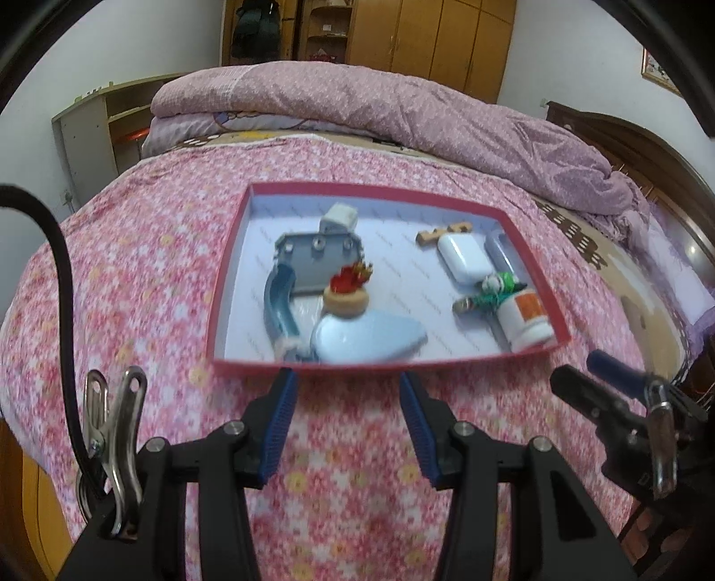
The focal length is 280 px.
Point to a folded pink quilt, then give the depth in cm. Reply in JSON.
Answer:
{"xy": [380, 103], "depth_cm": 53.9}

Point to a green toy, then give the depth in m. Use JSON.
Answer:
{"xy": [495, 286], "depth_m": 0.204}

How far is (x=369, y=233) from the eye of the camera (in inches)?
9.73

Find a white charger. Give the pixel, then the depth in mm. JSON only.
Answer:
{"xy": [338, 216], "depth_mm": 215}

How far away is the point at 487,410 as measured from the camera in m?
0.170

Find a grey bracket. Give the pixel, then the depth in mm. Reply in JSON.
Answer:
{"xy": [318, 258], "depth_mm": 200}

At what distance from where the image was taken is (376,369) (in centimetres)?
15.1

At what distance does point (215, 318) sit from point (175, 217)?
0.155 metres

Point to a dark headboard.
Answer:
[626, 133]

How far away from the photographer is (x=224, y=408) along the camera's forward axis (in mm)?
148

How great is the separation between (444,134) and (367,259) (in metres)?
0.559

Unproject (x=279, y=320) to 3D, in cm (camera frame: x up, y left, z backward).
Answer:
(-0.9, 4.2, -17.1)

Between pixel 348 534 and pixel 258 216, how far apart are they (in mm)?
264

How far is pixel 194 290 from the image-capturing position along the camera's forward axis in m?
0.185

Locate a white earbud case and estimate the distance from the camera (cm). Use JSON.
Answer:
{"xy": [463, 259], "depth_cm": 22.0}

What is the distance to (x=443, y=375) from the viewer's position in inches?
7.15

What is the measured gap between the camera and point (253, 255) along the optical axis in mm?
214

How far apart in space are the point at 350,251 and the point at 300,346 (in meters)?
0.086

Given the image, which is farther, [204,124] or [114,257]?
[204,124]

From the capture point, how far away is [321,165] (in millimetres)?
366

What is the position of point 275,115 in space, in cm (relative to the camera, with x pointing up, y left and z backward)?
(48.5, 18.2, -56.0)

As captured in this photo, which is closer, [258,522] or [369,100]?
[258,522]

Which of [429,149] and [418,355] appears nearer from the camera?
[418,355]
